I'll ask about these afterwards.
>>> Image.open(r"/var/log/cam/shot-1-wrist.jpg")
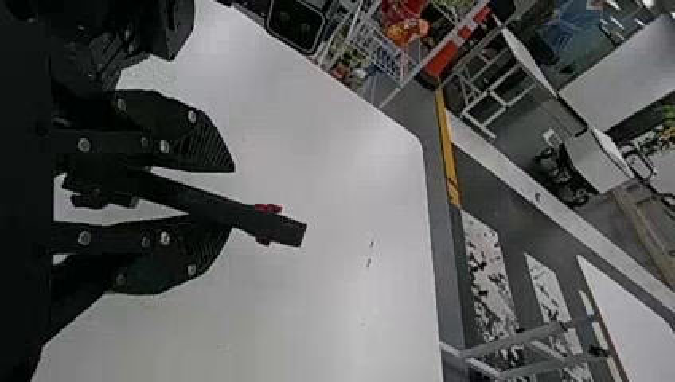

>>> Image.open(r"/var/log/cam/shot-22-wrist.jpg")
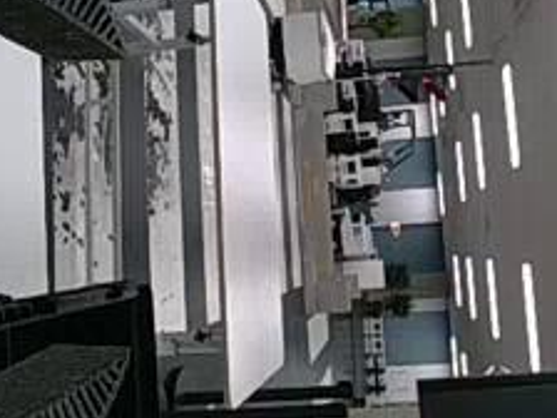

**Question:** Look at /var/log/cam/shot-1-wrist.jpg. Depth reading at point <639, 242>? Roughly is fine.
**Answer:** Roughly 5.2 meters.

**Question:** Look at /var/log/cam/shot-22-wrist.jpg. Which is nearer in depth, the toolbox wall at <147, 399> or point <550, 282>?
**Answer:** The toolbox wall at <147, 399> is in front.

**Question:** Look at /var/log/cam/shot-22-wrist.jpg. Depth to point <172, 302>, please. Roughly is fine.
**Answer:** About 2.8 meters from the camera.

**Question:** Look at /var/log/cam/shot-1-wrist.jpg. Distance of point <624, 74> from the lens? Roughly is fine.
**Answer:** That's 6.4 meters.

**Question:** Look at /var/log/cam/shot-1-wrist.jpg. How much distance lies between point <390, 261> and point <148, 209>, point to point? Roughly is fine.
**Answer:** roughly 0.4 meters

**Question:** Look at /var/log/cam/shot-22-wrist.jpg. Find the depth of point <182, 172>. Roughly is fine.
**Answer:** Its depth is about 3.0 meters.

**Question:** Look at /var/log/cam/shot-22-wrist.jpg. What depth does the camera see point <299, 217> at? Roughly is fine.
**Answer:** I'd estimate 6.6 meters.

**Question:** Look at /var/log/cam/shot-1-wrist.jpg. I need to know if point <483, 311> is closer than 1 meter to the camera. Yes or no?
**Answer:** no

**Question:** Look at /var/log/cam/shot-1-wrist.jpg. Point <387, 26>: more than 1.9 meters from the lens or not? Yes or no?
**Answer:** no

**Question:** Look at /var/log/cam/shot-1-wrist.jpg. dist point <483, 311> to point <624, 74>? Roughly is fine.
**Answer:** It's about 6.9 meters.

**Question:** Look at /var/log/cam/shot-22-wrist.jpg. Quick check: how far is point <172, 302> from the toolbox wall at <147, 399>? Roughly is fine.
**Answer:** Best guess: 2.3 meters.

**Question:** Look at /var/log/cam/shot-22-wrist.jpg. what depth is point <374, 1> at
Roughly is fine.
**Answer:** Point <374, 1> sits about 9.1 meters away.

